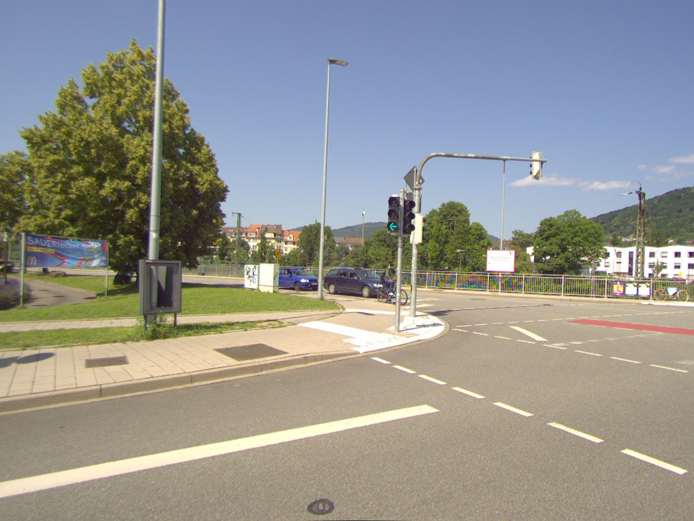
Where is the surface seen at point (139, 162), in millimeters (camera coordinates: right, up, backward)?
(-9258, 4201, -19421)

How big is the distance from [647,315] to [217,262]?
142 feet

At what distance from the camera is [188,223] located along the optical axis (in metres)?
23.7

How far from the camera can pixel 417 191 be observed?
13842 millimetres

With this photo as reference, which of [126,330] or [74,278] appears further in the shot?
[74,278]

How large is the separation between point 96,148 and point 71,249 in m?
6.28

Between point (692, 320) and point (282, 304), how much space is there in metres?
12.8

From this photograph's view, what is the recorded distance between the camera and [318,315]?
36.4 feet

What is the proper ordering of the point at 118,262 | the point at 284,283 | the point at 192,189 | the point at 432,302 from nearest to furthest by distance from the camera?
1. the point at 432,302
2. the point at 118,262
3. the point at 192,189
4. the point at 284,283

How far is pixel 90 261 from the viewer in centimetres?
1605

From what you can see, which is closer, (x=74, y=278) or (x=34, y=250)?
(x=34, y=250)

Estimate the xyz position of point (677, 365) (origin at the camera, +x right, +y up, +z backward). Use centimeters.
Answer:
(531, -162, -668)

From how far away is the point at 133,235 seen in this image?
21.4m

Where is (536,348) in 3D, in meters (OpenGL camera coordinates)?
(3.53, -1.58, -7.84)

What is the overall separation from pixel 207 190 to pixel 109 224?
5108 mm

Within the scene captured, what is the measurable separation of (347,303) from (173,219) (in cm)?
1116

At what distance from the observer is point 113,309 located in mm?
11101

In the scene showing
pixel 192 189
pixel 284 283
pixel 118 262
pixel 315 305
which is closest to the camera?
pixel 315 305

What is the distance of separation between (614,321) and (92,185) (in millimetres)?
20947

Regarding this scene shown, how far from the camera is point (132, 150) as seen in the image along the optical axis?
19.2m

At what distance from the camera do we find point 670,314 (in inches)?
582

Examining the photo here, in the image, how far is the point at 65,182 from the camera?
1979cm

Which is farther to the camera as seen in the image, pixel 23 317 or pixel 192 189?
pixel 192 189
